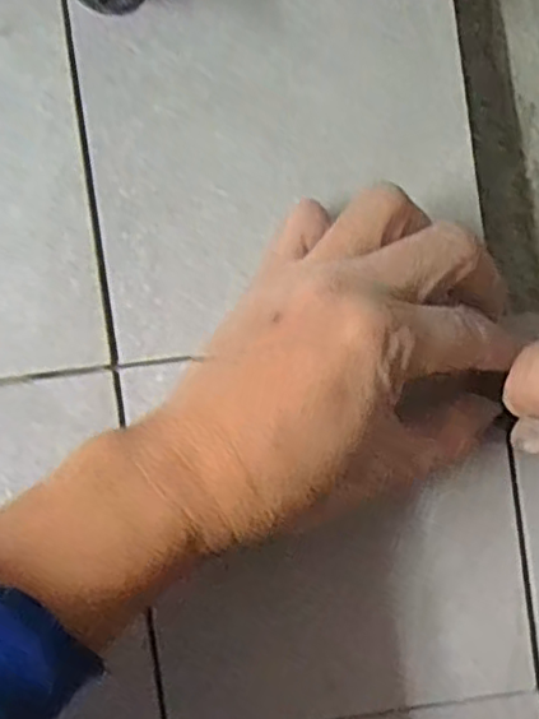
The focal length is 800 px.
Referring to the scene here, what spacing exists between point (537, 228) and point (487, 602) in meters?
0.16

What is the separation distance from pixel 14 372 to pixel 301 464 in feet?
0.44

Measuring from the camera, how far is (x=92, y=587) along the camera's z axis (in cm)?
23.2

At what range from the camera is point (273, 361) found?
0.26 metres

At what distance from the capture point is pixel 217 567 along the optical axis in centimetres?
31.3

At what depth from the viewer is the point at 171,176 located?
0.32 m

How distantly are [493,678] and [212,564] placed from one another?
123 millimetres

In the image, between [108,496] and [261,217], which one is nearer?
[108,496]

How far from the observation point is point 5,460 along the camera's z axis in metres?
0.32

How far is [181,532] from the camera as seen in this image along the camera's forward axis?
0.790ft

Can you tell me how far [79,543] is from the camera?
0.778ft

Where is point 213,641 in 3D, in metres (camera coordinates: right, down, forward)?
(-0.022, 0.112, 0.316)

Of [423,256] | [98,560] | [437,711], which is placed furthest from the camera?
[437,711]

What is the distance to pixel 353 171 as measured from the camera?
318 mm

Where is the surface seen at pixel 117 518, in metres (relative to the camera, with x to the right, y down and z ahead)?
(-0.045, 0.048, 0.241)

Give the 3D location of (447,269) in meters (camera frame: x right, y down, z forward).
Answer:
(0.061, -0.030, 0.273)

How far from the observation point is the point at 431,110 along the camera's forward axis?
1.054 ft

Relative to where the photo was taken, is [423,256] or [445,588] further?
[445,588]

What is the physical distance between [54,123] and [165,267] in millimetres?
71

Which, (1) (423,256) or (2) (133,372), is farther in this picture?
(2) (133,372)

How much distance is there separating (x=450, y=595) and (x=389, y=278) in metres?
0.14

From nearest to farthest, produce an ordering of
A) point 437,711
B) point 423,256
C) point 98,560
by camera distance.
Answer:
point 98,560
point 423,256
point 437,711

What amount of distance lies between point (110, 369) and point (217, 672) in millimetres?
128
